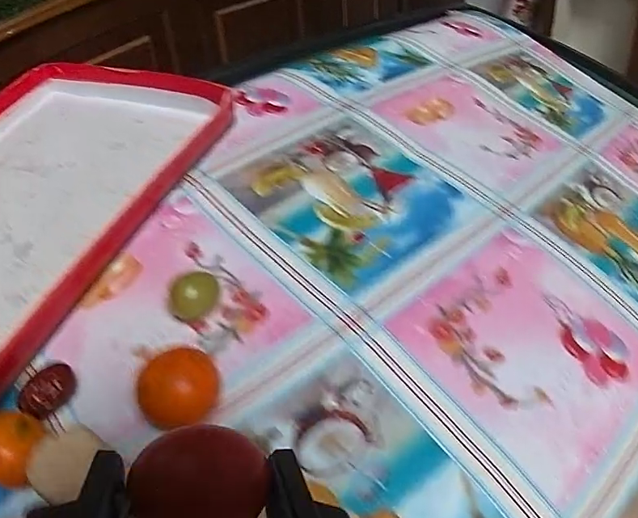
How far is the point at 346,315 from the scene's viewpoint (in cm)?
24.2

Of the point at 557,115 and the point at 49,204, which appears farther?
the point at 557,115

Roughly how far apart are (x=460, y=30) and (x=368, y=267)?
380 millimetres

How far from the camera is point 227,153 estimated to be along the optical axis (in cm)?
33.3

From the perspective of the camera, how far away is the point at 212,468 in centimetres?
10.1

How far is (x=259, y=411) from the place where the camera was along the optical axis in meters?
0.204

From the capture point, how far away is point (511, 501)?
179mm

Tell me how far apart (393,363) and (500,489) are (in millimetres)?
75

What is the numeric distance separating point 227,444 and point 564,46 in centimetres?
63.1

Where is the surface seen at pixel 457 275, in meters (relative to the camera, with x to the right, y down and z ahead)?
(0.075, 0.007, 0.263)

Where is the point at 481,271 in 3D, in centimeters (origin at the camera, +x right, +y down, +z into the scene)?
(9.1, 0.4, 26.7)

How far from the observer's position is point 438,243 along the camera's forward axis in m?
0.280

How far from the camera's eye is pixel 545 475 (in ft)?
0.613

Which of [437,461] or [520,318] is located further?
[520,318]

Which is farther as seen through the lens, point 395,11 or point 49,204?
point 395,11

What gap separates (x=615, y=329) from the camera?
244 millimetres

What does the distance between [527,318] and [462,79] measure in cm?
26.5

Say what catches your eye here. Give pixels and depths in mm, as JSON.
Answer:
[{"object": "pale chunk", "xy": [58, 465], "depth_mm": 153}, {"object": "round table", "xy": [560, 309], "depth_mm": 251}, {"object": "dark red apple", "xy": [197, 488], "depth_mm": 98}, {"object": "dark date", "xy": [47, 384], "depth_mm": 191}, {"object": "wooden planter ledge", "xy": [116, 18], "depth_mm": 905}]
